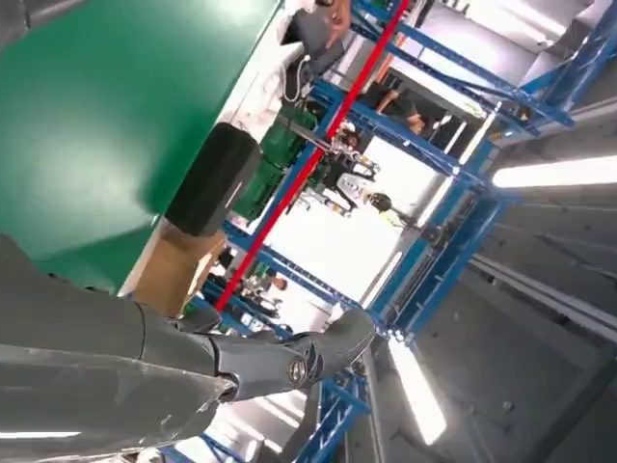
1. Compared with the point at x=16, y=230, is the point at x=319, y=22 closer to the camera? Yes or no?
No
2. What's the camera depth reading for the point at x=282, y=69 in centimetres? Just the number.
115.3
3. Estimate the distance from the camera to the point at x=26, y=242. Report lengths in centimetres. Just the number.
50.8
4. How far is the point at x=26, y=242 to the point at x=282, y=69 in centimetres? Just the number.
84.6
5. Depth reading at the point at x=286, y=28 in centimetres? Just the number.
99.8
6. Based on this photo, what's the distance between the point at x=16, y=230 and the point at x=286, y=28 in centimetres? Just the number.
77.4
